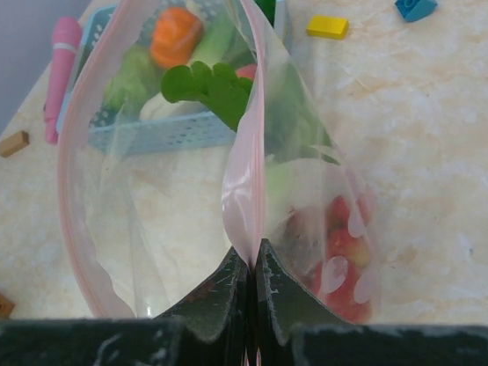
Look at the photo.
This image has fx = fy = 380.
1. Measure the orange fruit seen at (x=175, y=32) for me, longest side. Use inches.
3.0 inches.
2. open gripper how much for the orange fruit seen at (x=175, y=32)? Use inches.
2.1 inches.
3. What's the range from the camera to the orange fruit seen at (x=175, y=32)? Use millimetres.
468 millimetres.
